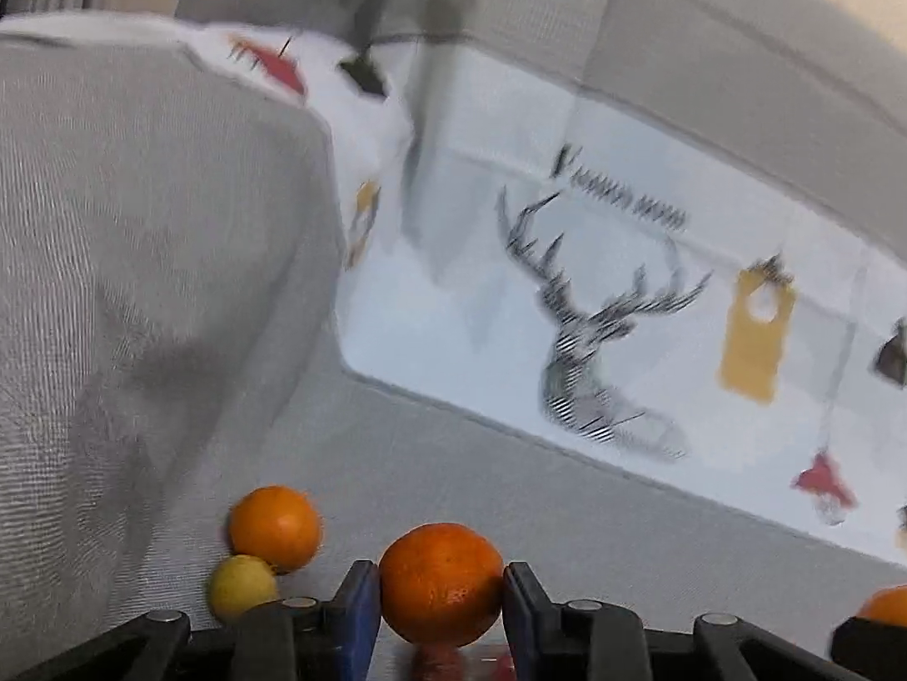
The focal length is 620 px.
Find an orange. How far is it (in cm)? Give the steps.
Pixel: (442, 582)
Opposite edges: (441, 523), (441, 643)
Size in pixels = 643 - 523 = 120 px
Actual size ≈ 3.1 cm
Distance = focal length × actual size / size in pixels = 620 × 3.1 / 120 = 16.0 cm
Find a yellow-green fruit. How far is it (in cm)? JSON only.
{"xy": [243, 582], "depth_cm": 22.6}
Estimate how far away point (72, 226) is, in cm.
12.8
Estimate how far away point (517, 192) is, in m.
0.47
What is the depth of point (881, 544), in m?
0.46
